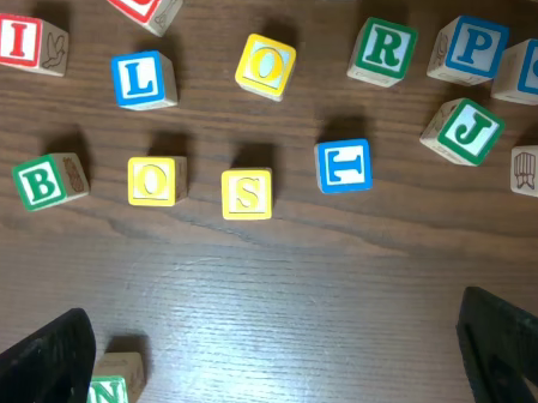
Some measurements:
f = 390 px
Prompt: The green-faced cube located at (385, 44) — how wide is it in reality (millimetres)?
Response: 33

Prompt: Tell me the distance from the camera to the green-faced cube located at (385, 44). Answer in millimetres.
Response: 224

